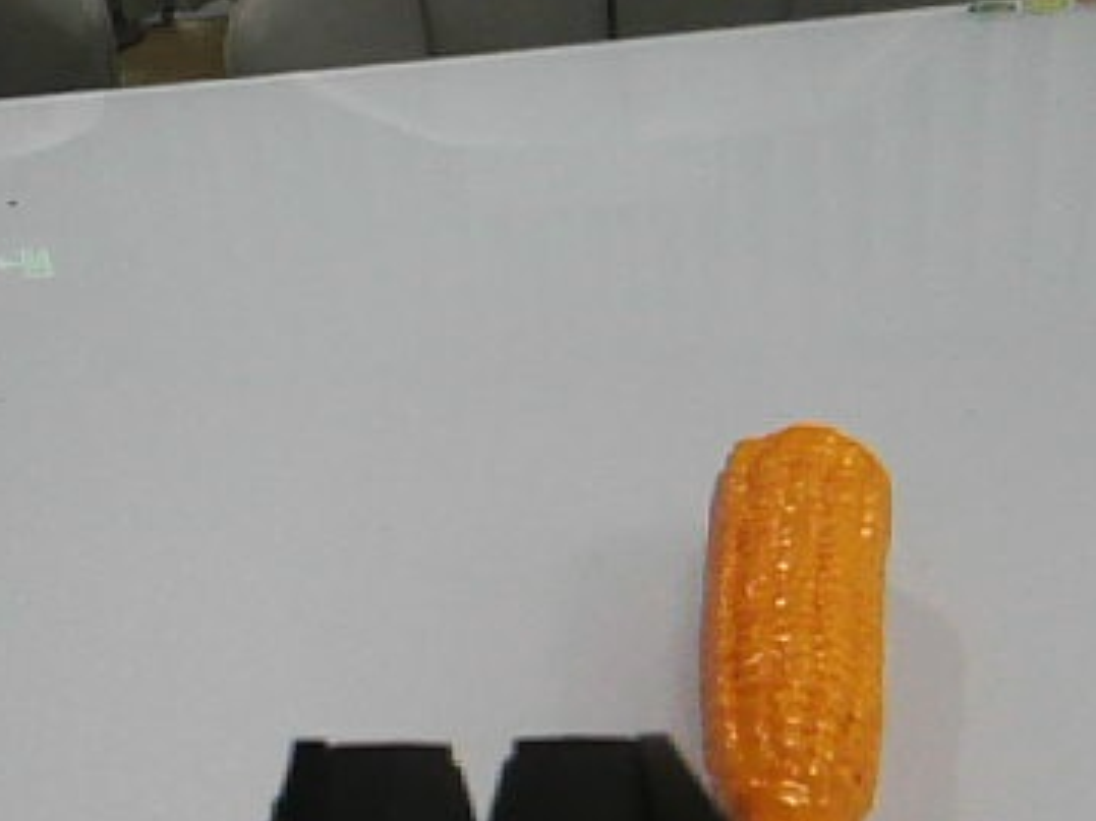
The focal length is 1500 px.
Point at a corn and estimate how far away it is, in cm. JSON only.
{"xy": [798, 529], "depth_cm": 36.4}
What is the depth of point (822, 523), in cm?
36.5
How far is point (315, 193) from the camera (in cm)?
71.6
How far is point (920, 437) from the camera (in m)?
0.469
